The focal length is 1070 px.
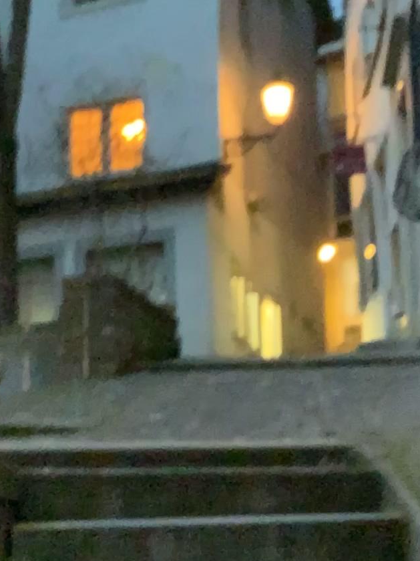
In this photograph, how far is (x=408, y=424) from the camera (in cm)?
449

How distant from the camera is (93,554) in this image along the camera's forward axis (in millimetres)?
3290

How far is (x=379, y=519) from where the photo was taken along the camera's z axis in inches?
149

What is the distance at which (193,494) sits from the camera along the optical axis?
3.87 meters

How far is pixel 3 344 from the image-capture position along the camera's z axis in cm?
400

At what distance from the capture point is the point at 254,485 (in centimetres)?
403
